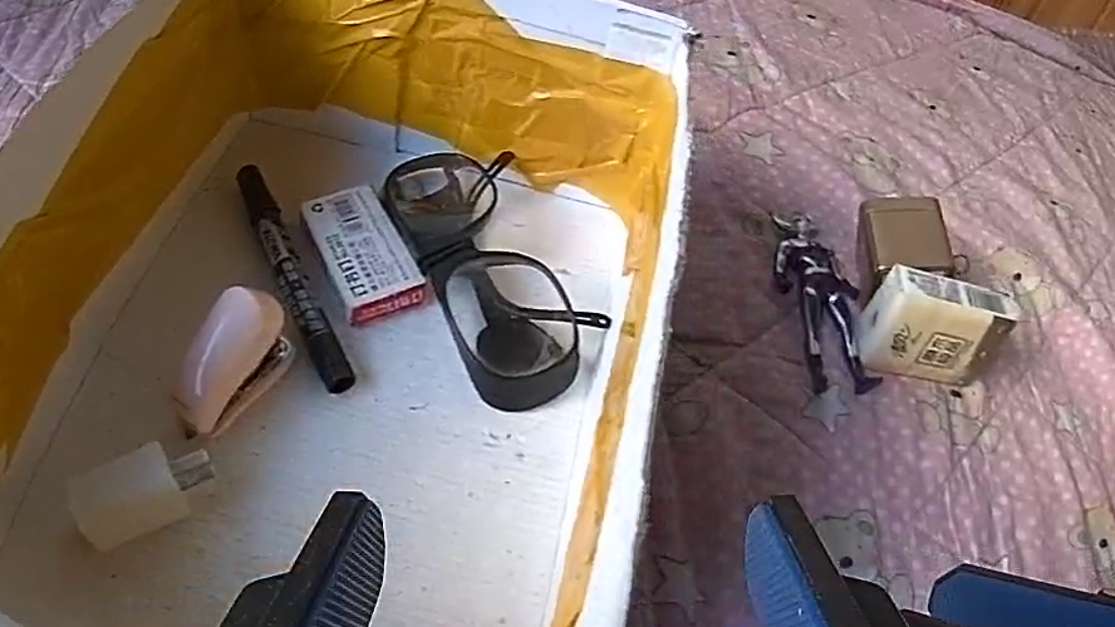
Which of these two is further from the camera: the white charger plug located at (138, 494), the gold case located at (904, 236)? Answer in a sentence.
Between the gold case located at (904, 236) and the white charger plug located at (138, 494), the one that lies farther from the camera is the gold case.
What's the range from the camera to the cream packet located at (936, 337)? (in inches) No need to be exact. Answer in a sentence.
The camera is separated from the cream packet located at (936, 337) by 14 inches.
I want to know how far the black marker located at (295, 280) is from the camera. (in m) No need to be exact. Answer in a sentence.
The camera sees the black marker located at (295, 280) at a depth of 0.33 meters.
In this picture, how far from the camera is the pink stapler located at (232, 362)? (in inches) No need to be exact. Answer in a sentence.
The pink stapler located at (232, 362) is at a depth of 11 inches.
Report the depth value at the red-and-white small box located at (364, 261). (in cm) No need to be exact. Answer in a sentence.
The red-and-white small box located at (364, 261) appears at a camera distance of 34 centimeters.
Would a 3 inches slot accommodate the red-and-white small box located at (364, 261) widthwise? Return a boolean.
True
